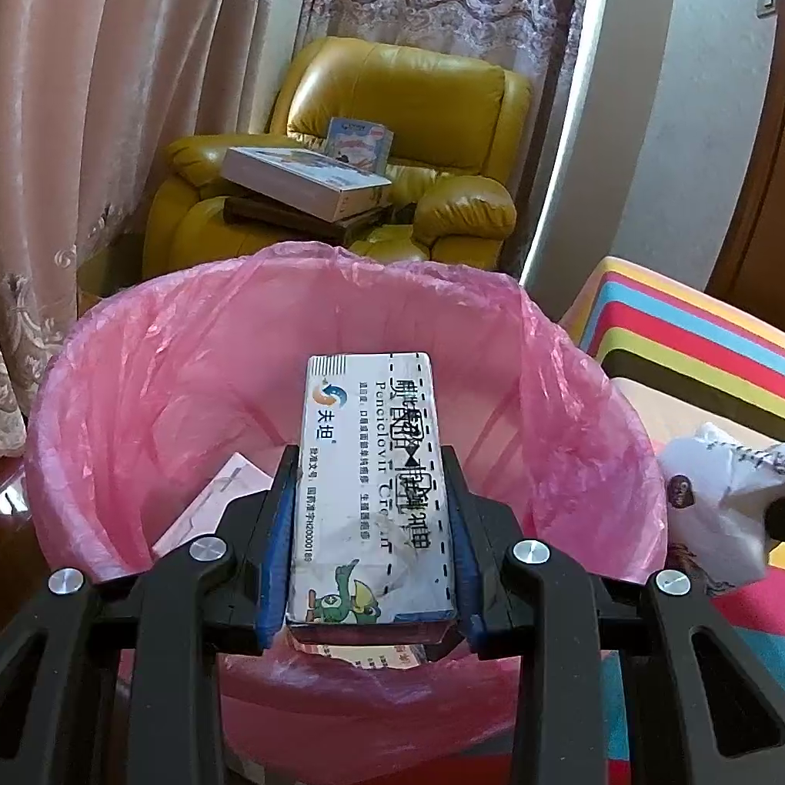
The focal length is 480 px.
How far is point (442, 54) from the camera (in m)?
1.388
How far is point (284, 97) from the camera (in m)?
1.483
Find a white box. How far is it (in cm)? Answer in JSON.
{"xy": [370, 529], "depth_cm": 9.2}
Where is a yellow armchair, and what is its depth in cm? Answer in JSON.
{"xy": [455, 112], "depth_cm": 134.3}
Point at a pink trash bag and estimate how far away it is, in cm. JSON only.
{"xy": [178, 373], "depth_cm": 22.1}
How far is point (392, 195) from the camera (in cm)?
125.8
